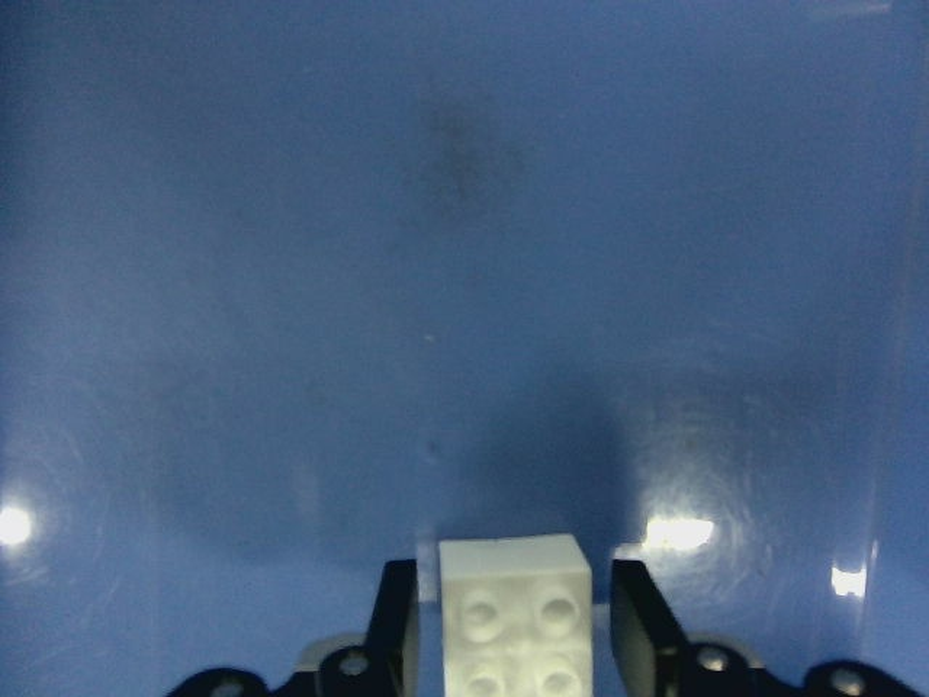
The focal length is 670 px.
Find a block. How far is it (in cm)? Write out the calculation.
Pixel: (514, 591)
Edges: (443, 615), (590, 615)
Size in the image = 590 - 443 = 147 px
Real size ≈ 3.3 cm
Depth = focal length × real size / size in the image = 670 × 3.3 / 147 = 15.0 cm
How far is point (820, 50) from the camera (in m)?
0.159
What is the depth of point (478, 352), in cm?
16.4
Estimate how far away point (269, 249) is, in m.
0.159
